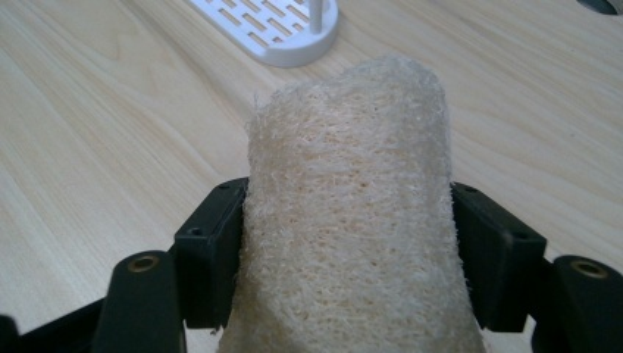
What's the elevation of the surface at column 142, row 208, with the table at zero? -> About 0.000 m
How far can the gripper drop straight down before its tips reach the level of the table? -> About 0.061 m
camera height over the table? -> About 0.168 m
